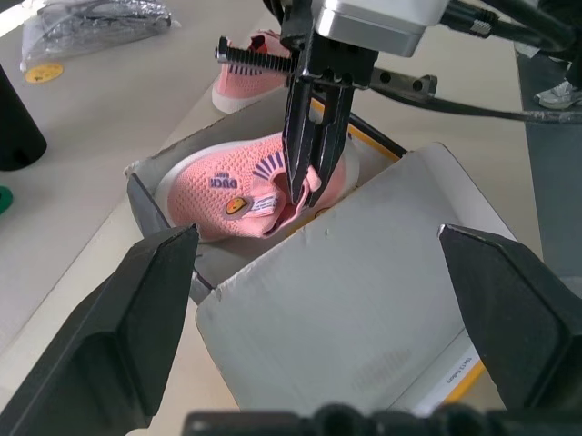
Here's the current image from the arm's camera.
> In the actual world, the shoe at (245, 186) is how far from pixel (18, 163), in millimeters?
As the crow flies, the shoe at (245, 186) to pixel (18, 163) is 263 mm.
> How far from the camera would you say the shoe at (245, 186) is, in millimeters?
Measured from the camera, the shoe at (245, 186) is 251 mm away.
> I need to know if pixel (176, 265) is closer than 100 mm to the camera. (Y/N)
Y
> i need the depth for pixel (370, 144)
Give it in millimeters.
The camera is separated from pixel (370, 144) by 280 mm.
